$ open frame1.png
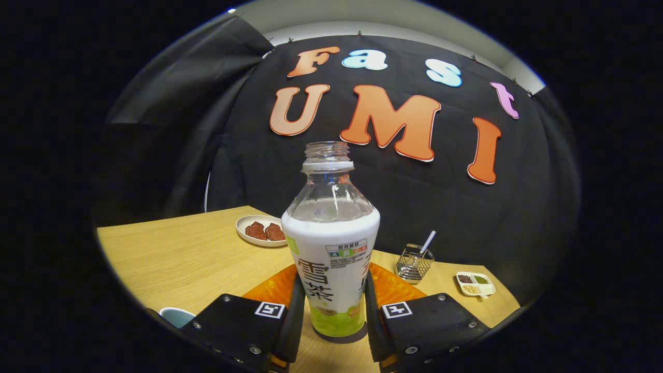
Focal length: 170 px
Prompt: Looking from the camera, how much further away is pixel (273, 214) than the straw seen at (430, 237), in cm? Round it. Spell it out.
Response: thirty-one centimetres

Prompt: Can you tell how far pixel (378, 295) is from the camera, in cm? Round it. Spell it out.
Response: nine centimetres

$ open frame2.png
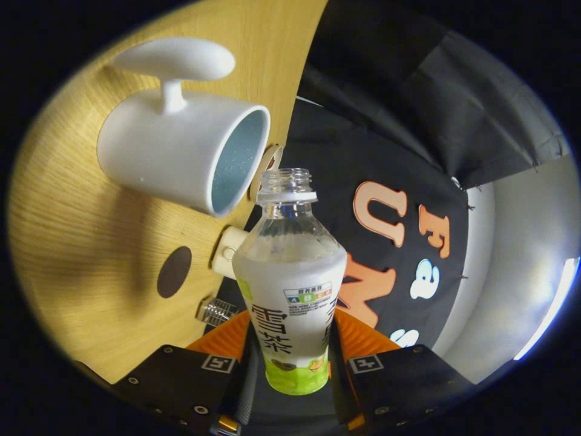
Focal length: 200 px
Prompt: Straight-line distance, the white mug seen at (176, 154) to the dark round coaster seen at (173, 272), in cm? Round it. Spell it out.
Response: twenty-three centimetres

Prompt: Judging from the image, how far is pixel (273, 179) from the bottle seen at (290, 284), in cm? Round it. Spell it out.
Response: six centimetres

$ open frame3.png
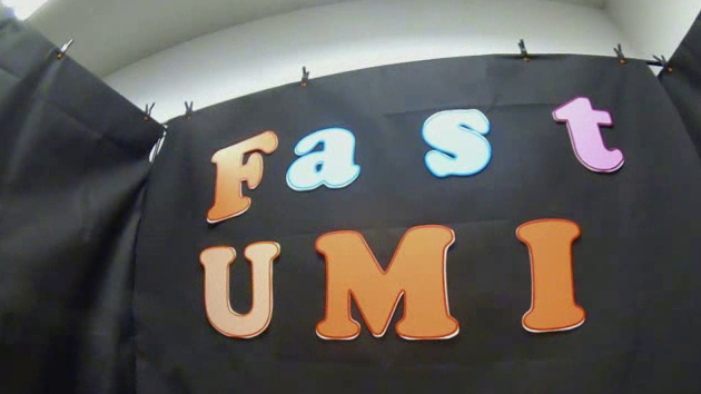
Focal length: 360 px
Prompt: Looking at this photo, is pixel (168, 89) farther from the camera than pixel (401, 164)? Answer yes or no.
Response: yes

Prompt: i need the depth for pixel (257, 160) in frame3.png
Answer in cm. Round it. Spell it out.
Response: one hundred sixteen centimetres

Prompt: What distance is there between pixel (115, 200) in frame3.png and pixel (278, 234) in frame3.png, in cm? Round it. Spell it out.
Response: seventy-three centimetres

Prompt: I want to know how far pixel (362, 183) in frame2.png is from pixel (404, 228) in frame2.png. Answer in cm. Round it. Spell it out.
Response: thirty-one centimetres

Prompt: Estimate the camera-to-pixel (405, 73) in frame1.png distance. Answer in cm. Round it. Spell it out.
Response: fifty centimetres

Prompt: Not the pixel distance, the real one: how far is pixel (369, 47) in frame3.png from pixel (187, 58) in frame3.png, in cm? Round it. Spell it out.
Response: one hundred forty-nine centimetres

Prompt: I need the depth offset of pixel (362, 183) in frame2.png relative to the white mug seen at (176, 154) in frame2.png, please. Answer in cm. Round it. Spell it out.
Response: seventy-six centimetres

